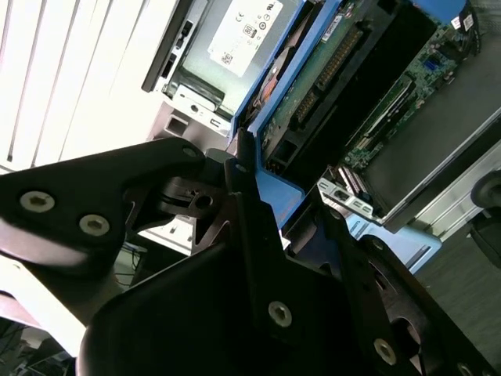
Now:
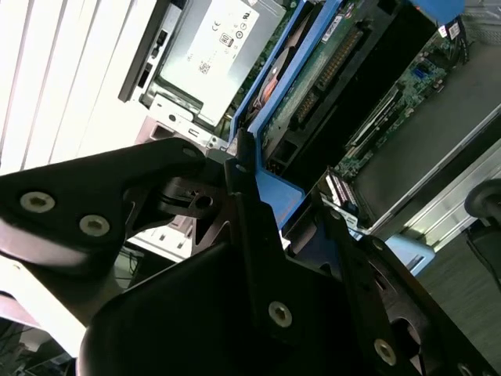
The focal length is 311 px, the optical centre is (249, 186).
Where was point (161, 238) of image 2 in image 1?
[171, 231]
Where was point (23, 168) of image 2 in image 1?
[33, 163]
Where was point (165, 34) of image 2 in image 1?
[190, 24]
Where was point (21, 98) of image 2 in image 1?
[34, 91]
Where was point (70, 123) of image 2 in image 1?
[82, 116]
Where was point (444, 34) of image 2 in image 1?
[457, 26]
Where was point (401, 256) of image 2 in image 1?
[407, 249]
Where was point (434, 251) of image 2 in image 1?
[441, 240]
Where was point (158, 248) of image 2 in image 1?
[168, 241]
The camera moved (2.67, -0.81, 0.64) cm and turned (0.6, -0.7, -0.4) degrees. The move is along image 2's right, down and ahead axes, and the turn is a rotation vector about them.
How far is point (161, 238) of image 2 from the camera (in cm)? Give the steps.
Match in image 1: (171, 231)
Lens distortion: small
Corrected for the turn = (171, 231) rotated by (-0.6, 0.7, 0.4) degrees = (175, 234)
Disparity in x = 175 - 161 = 14 px
Pixels from centre = 175 - 249 = -74 px
Depth = (focal length × move right - pixels from centre × move ahead) / disparity = (311 × 2.67 - (-74) × 0.64) / 14 = (830.37 - (-47.36)) / 14 = 877.73 / 14 = 62.7 cm
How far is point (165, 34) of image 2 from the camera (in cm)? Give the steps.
Match in image 1: (190, 24)
Lens distortion: small
Corrected for the turn = (190, 24) rotated by (-0.6, 0.7, 0.4) degrees = (195, 28)
Disparity in x = 195 - 165 = 30 px
Pixels from centre = 195 - 249 = -54 px
Depth = (focal length × move right - pixels from centre × move ahead) / disparity = (311 × 2.67 - (-54) × 0.64) / 30 = (830.37 - (-34.56)) / 30 = 864.93 / 30 = 28.8 cm
